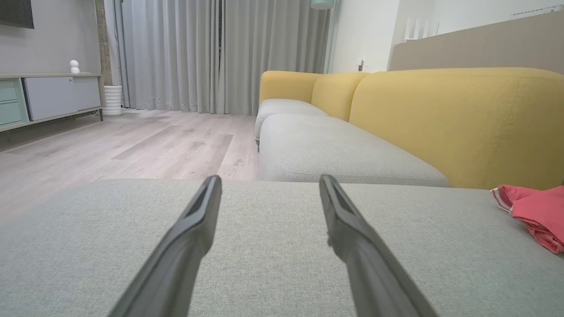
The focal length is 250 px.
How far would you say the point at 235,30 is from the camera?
3399mm

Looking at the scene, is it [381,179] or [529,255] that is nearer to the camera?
[529,255]

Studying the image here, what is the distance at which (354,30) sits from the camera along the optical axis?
255.2 cm

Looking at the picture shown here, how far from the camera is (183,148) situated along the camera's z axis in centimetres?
186.8

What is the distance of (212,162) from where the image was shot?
1.66 m

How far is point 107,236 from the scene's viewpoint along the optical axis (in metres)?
0.29

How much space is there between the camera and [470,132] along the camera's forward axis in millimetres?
761

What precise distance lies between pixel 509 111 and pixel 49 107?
272.2 cm

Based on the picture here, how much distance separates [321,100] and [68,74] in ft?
7.49

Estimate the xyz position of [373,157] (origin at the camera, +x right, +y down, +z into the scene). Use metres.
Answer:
(0.285, -0.001, 0.790)

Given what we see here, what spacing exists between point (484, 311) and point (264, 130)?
1239 mm

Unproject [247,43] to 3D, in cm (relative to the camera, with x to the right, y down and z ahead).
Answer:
(-49.3, -162.2, 347.0)

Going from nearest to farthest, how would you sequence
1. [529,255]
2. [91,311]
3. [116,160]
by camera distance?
[91,311] < [529,255] < [116,160]

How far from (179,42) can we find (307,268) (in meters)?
3.83

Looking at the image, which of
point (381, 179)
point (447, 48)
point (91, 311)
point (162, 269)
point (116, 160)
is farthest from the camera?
point (116, 160)

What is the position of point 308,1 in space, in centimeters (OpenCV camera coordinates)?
(35.6, -215.9, 340.3)

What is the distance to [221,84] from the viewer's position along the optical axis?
3578mm

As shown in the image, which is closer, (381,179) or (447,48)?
(381,179)

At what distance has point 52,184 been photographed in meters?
1.13

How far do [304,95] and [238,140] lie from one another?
105.4cm

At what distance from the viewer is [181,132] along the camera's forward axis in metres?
2.37

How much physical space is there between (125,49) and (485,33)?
3.92 m

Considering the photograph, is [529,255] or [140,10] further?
[140,10]
